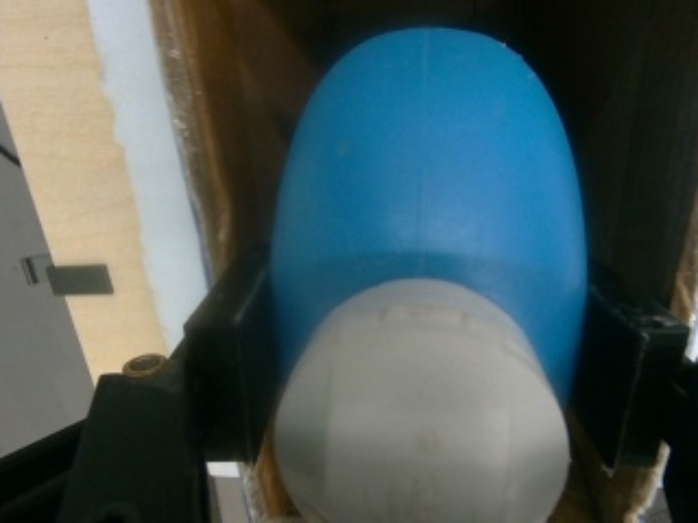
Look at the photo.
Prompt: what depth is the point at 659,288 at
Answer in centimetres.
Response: 7.8 centimetres.

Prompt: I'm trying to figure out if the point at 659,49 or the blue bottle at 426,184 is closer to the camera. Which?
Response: The blue bottle at 426,184.

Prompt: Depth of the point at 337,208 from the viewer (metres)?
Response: 0.077 metres.

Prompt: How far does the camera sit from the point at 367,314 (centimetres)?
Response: 6.6 centimetres.

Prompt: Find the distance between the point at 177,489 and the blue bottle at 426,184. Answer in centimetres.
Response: 5.3 centimetres.

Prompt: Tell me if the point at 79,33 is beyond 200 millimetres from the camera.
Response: Yes.

